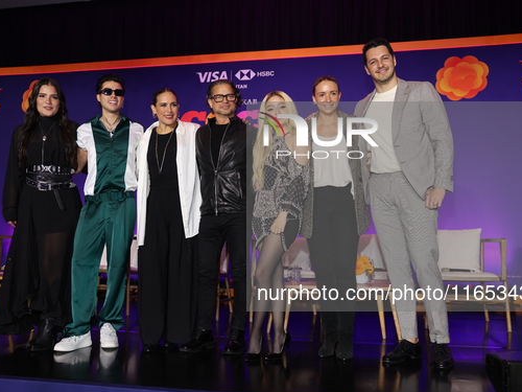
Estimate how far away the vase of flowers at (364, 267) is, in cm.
414.8
